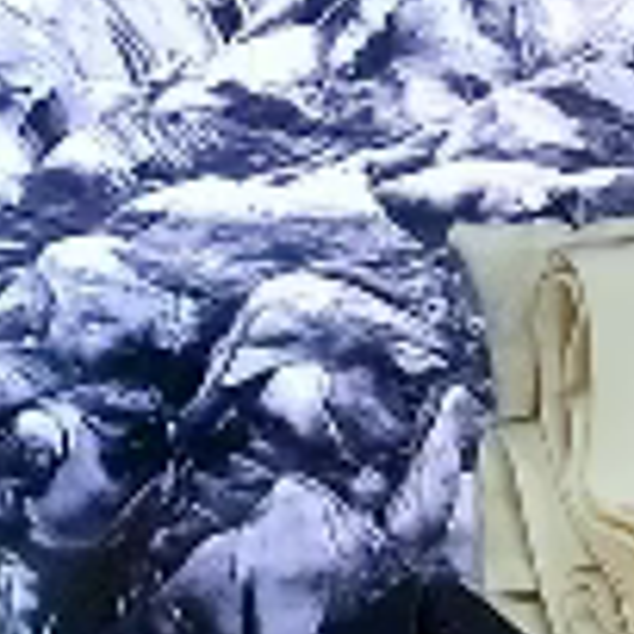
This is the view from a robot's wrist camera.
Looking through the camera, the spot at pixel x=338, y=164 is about forty-seven centimetres away.
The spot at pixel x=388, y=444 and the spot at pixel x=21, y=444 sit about eleven centimetres from each other.
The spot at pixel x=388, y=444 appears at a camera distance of forty-seven centimetres.
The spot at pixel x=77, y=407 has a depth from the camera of forty-four centimetres.
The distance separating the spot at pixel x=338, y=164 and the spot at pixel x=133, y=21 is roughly seven centimetres.
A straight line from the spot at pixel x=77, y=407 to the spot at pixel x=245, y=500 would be six centimetres long.
